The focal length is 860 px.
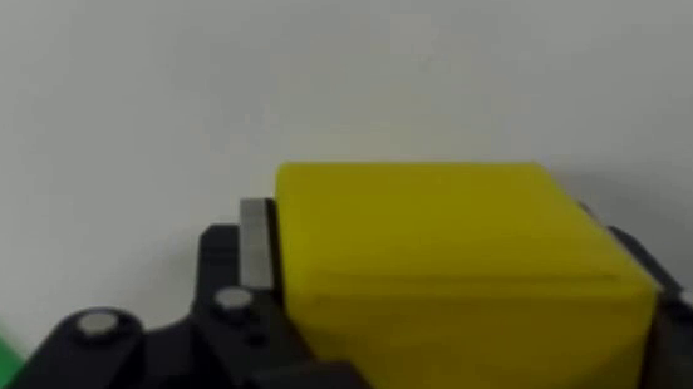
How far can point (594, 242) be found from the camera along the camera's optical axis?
14.1 centimetres

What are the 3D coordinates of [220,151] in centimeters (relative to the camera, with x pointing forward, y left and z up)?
(18.3, 2.7, 0.9)

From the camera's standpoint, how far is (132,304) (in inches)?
7.42

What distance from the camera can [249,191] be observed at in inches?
7.29

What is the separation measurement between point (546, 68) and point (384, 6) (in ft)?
0.119

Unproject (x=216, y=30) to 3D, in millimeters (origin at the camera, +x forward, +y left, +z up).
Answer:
(177, 27, 34)

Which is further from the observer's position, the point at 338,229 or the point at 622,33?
the point at 622,33

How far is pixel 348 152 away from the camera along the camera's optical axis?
185mm

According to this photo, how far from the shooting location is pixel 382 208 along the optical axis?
149mm

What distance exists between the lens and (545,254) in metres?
0.135

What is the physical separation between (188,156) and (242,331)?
7.2cm

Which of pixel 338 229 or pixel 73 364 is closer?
pixel 73 364

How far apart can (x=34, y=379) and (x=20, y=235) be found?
0.278 ft

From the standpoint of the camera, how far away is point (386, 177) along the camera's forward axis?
0.166 m

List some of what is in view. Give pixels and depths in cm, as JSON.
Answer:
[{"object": "yellow block", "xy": [463, 345], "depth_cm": 13.0}]

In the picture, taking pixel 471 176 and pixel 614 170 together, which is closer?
pixel 471 176

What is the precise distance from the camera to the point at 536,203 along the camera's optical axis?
0.155 metres

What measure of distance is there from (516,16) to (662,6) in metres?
0.030
